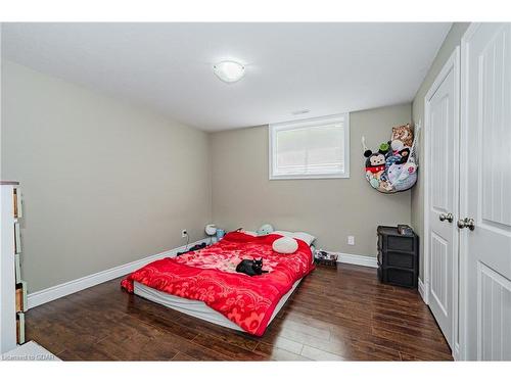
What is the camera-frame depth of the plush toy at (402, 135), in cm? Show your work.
Opposite edges: (403, 124), (403, 147)
Physical size across the view ≈ 28.8 cm
Size in the image = 147 - 124 = 23 px
Focal length ≈ 210 px
Depth = focal length × physical size / size in the image = 210 × 28.8 / 23 = 263.0 cm
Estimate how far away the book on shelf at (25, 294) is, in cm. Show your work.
Opposite edges: (24, 281), (24, 311)
Physical size across the view ≈ 20.7 cm
Size in the image = 311 - 281 = 30 px
Depth = focal length × physical size / size in the image = 210 × 20.7 / 30 = 144.9 cm
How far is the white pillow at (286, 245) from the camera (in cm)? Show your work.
Opposite edges: (271, 244), (298, 246)
Physical size across the view ≈ 35.6 cm
Size in the image = √((298 - 271)² + (246 - 244)²) = 27 px
Depth = focal length × physical size / size in the image = 210 × 35.6 / 27 = 276.9 cm
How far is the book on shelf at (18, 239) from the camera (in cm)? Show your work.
Opposite edges: (17, 221), (18, 253)
Physical size across the view ≈ 21.7 cm
Size in the image = √((18 - 17)² + (253 - 221)²) = 32 px
Depth = focal length × physical size / size in the image = 210 × 21.7 / 32 = 142.4 cm
